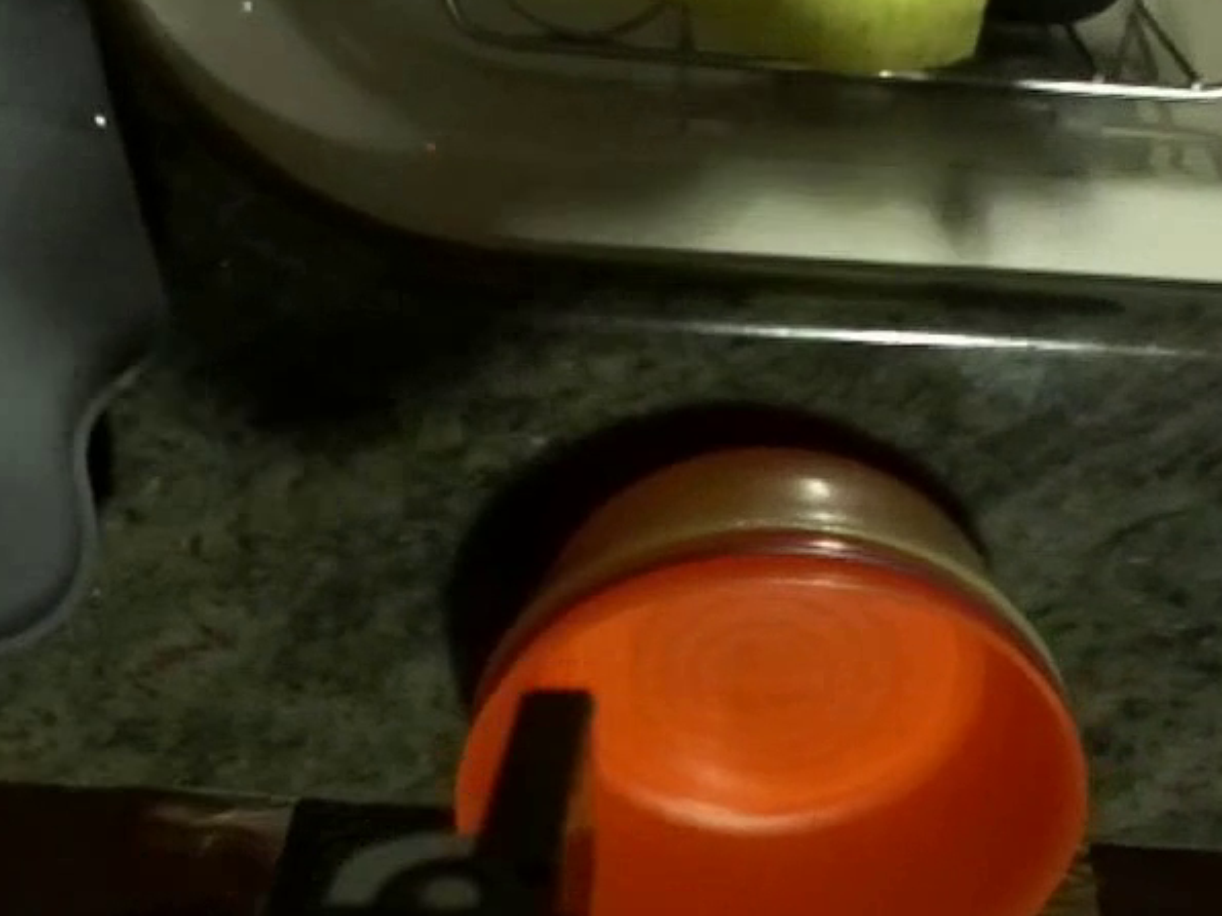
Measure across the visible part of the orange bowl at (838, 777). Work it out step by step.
Actual span: about 12.2 cm
Edge pixels: (497, 665), (1066, 868)
Span in the image = sqrt((1066 - 497)^2 + (868 - 665)^2) = 604 px
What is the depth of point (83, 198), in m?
0.256
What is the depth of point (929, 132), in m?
0.325
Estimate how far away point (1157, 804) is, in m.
0.374
